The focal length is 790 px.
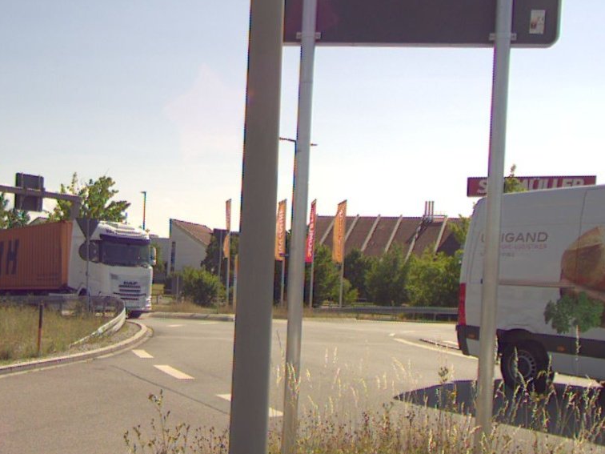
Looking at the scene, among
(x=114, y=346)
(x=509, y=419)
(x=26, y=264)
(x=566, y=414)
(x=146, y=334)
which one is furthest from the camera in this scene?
(x=26, y=264)

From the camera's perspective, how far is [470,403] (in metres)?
9.37

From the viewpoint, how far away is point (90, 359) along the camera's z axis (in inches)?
452

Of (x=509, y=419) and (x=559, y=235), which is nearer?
(x=509, y=419)

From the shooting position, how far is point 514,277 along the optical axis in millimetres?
11361

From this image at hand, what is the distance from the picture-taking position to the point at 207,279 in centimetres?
7406

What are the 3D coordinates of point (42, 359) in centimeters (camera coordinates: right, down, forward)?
(-387, 190, 1124)

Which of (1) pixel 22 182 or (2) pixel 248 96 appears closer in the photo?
(2) pixel 248 96

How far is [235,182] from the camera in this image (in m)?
3.13

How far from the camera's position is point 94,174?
66.8 meters

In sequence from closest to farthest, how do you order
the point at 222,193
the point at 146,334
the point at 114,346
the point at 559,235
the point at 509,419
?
the point at 222,193 → the point at 509,419 → the point at 559,235 → the point at 114,346 → the point at 146,334

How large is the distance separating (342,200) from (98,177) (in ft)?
70.0

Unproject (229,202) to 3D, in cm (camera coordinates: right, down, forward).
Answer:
(-30, -9, 316)

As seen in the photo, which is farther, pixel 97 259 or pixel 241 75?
pixel 97 259

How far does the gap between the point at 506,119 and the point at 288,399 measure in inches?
204

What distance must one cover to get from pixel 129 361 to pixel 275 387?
3.16 m

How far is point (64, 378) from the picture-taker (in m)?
9.56

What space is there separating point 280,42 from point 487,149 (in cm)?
144

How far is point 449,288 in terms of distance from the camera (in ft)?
39.9

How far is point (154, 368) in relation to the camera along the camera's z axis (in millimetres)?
11079

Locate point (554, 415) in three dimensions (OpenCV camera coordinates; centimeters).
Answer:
(252, 188, 883)

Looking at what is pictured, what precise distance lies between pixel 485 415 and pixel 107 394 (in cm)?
396

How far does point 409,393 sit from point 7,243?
30275mm
